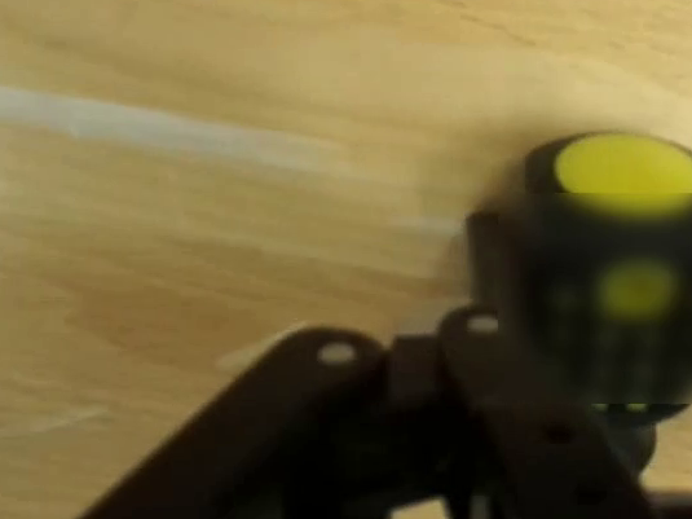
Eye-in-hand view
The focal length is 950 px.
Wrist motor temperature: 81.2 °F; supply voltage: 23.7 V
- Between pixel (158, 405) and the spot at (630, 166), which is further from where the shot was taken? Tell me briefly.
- Pixel (158, 405), by depth.
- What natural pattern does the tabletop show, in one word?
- Woodgrain
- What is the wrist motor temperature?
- 81.2 °F
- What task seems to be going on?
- The gripper seems to be approaching or handling a black and yellow object on a wooden surface.
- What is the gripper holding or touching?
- Possibly the black and yellow object; contact isn't clear.
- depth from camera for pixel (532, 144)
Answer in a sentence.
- I'd estimate 15.4 cm.
